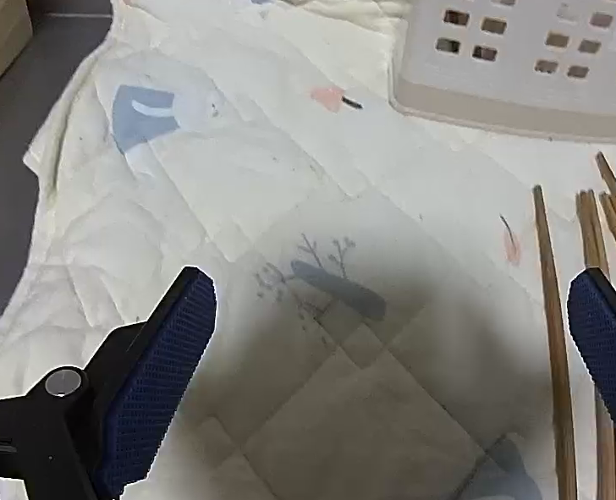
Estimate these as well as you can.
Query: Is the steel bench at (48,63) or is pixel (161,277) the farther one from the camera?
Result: the steel bench at (48,63)
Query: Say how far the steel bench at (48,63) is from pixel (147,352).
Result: 13.1 inches
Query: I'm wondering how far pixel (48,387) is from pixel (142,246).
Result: 6.5 inches
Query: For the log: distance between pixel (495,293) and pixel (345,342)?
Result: 3.1 inches
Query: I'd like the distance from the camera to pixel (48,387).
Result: 3.2 inches
